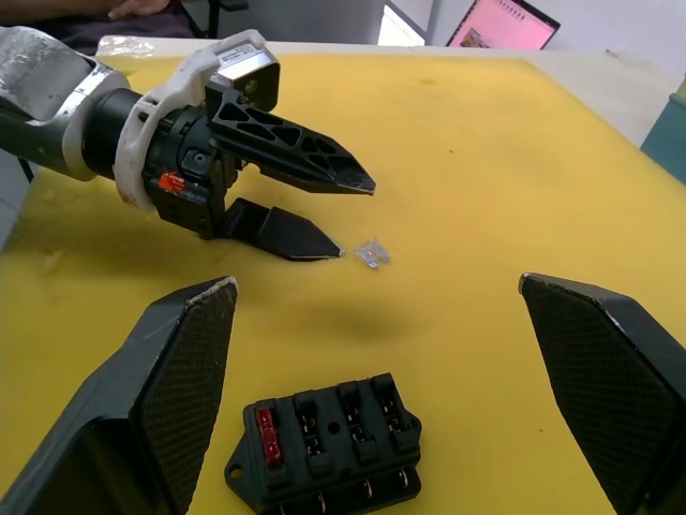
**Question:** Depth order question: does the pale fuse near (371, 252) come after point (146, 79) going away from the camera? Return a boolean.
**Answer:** False

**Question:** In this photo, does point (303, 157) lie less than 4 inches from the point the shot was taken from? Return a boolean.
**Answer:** False

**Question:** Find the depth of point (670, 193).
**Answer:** Approximately 35.8 centimeters.

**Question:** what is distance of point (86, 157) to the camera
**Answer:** Approximately 21.7 centimeters.

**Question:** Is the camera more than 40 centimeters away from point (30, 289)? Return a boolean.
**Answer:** False

